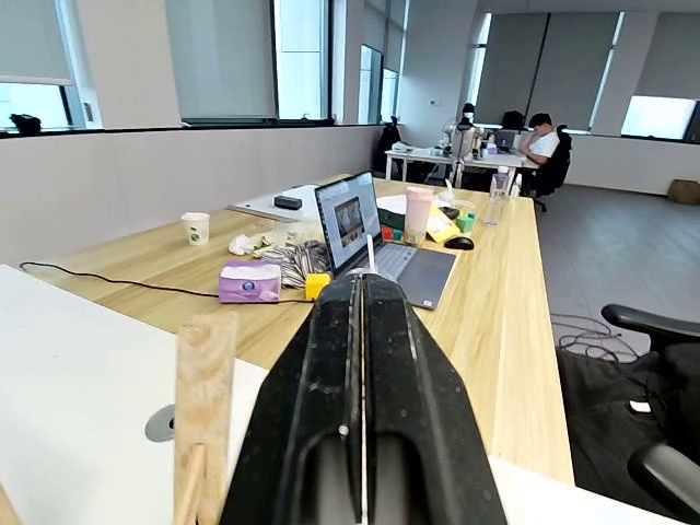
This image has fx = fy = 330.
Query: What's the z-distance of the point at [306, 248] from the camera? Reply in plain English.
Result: Around 37.5 inches.
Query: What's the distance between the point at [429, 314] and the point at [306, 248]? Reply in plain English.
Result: Approximately 16.2 inches.
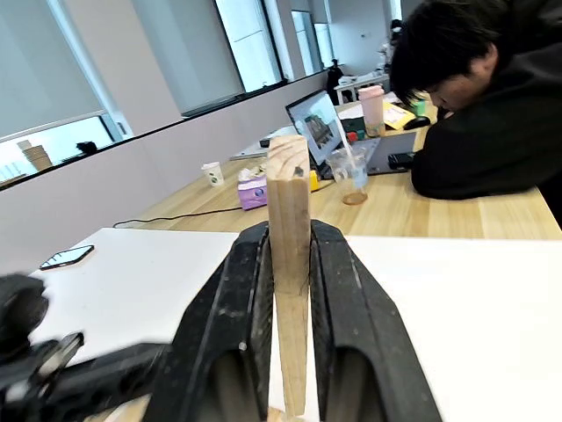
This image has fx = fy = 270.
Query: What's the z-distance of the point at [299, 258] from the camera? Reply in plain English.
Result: Around 3.4 inches.
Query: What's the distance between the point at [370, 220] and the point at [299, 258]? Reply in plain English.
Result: Approximately 21.0 inches.
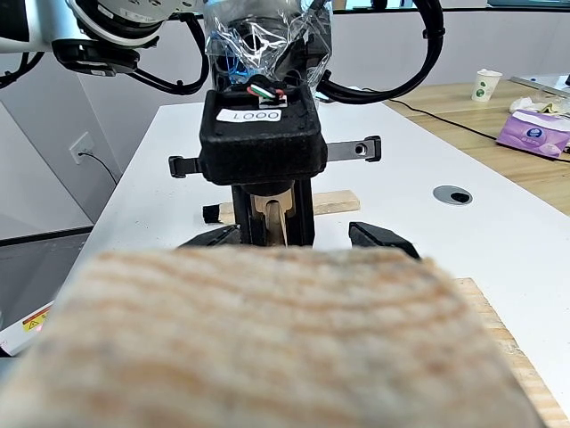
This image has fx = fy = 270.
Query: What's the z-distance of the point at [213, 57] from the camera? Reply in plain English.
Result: Around 6.0 inches.
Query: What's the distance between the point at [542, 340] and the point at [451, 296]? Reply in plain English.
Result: Approximately 10.7 inches.
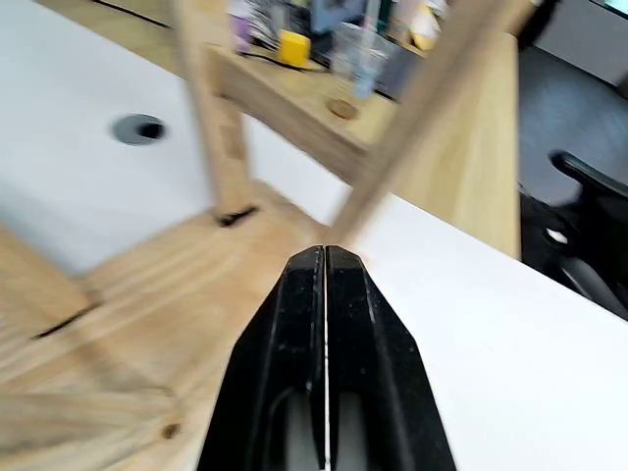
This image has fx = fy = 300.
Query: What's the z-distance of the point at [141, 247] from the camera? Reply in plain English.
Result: Around 10.1 inches.
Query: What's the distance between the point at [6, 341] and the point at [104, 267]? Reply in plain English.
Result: Approximately 2.9 inches.
